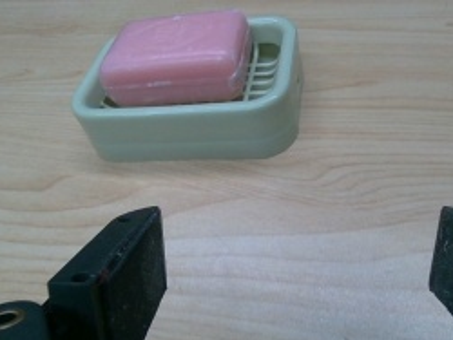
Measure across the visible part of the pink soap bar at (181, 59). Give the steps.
Physical span ≈ 7.8 cm
Edge pixels: (103, 65), (249, 54)
Apparent span = sqrt((249 - 103)^2 + (65 - 54)^2) = 146 px
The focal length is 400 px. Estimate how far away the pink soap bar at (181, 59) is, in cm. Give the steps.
Distance from the camera = focal length * physical span / apparent span = 400 * 7.8 / 146 = 21.4 cm
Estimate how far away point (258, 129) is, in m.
0.197
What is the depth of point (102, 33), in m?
0.321
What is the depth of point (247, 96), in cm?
21.5
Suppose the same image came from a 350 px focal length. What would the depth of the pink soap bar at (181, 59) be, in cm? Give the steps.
Distance from the camera = focal length * physical span / apparent span = 350 * 7.8 / 146 = 18.7 cm
